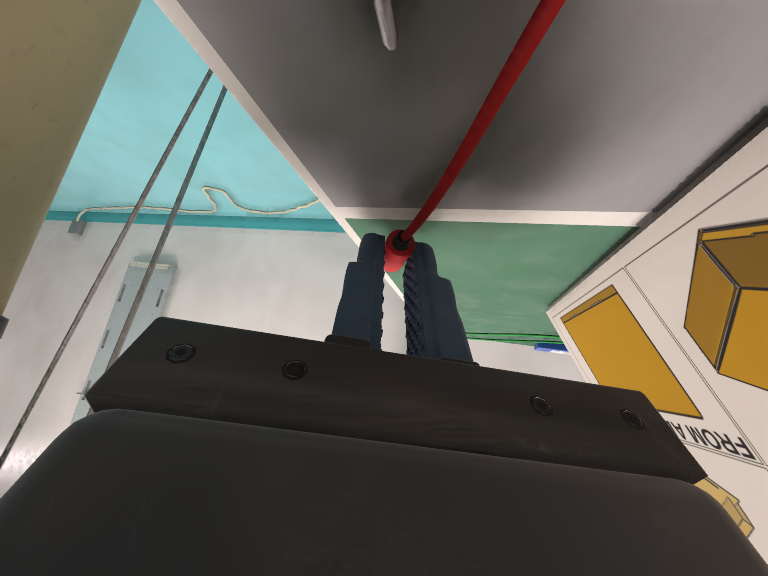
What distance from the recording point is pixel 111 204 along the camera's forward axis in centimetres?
261.4

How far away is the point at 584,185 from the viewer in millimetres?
110

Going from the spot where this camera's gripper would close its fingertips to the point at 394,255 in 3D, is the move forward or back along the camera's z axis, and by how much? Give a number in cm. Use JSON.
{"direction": "back", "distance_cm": 1.8}

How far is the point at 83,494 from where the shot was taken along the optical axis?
0.123 feet

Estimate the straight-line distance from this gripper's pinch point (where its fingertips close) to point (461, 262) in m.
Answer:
0.071

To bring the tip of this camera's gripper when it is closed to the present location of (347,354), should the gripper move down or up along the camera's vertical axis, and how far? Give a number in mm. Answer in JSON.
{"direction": "down", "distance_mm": 30}

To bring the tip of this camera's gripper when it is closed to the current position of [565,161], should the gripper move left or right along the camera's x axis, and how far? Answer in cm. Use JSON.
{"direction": "right", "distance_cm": 5.4}

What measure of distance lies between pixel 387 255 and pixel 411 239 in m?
0.013

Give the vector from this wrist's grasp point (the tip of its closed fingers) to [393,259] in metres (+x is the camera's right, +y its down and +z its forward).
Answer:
(-0.001, 0.003, -0.013)

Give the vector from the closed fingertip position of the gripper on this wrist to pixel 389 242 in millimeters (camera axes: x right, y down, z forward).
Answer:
(-3, -4, -18)

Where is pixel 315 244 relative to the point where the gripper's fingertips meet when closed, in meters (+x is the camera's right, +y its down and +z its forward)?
(-0.489, -0.291, 2.032)

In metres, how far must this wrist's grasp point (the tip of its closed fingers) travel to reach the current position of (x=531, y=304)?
0.186

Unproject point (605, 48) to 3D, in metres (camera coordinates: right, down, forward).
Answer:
(0.047, -0.051, 0.066)

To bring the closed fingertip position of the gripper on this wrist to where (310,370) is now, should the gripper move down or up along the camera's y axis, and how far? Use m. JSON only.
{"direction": "down", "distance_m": 0.032}

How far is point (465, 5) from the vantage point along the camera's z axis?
6.3 cm

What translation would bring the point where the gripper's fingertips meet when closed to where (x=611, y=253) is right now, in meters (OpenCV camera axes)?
(0.111, -0.002, 0.006)

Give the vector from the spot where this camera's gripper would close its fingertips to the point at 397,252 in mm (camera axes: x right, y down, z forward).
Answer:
(1, 0, -18)

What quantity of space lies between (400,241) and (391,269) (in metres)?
0.031

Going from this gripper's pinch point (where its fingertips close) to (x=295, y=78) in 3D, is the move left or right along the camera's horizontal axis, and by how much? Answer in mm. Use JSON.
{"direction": "left", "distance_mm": 30}
